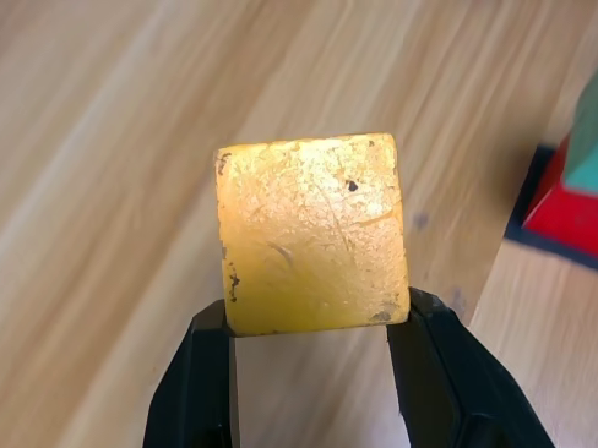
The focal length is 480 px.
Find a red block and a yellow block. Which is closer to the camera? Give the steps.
Red block: at (593, 225), depth: about 18.8 cm
Yellow block: at (310, 207), depth: about 9.7 cm
Depths: 9.7 < 18.8
Closer: yellow block
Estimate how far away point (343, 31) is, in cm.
26.5
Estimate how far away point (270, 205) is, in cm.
9.8
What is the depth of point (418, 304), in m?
0.103
